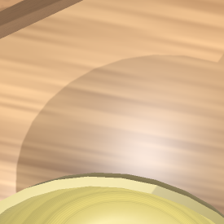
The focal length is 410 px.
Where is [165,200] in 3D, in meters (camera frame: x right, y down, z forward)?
(0.017, 0.030, 0.135)

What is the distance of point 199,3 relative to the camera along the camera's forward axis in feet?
0.393

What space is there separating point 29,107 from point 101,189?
36mm

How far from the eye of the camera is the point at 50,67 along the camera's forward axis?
0.136 metres

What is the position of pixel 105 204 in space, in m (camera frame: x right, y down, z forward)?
(-0.002, 0.033, 0.145)

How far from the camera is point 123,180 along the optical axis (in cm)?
11.0

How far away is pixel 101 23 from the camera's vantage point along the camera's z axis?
0.418 feet

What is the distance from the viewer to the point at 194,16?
121 millimetres

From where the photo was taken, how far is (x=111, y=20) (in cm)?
12.7

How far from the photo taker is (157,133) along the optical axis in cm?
13.6

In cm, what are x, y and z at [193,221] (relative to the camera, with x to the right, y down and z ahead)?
(2.8, 3.8, 13.7)

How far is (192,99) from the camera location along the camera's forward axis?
0.130 meters

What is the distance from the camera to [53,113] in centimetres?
14.1
